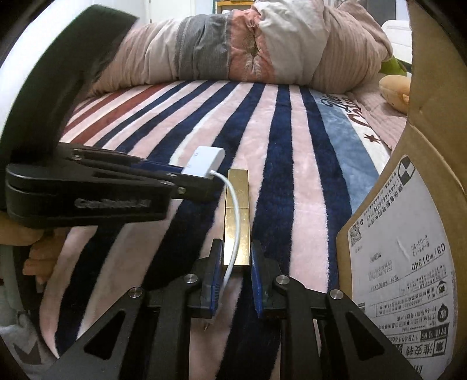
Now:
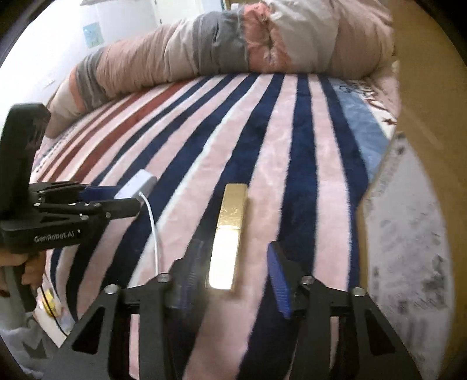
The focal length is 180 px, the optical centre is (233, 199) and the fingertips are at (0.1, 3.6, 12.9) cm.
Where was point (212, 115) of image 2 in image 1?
[183, 122]
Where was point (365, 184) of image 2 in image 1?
[347, 206]
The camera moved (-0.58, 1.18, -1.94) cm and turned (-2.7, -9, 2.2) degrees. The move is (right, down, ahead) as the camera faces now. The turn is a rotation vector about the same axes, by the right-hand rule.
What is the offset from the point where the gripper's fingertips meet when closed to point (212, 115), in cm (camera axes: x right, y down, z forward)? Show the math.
Same point in image 1: (183, 122)
Lens distortion: small
Without the rotation = (183, 122) rotated by (2.7, 9, -2.2) degrees = (209, 116)
Shift in x = 209 - 212 = -3 px, too small to triangulate
Estimated depth: about 27.5 cm
Right of the camera: about -3.5 cm
Down from the camera: about -14.0 cm
From the fingertips = (right, down, depth) - fingertips = (-3.5, -14.0, 27.5) - (0.1, 3.6, 12.9) = (-3.6, -17.6, 14.6) cm
Is that point where the fingertips would close? no
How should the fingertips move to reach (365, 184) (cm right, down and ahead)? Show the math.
Same point in image 1: (347, 206)
Lens distortion: too large to triangulate
Estimated depth: about 15.1 cm
Right of the camera: about 13.9 cm
Down from the camera: about -1.6 cm
From the fingertips = (right, down, depth) - fingertips = (13.9, -1.6, 15.1) - (0.1, 3.6, 12.9) = (13.8, -5.2, 2.2) cm
Is that point where the fingertips would close? no
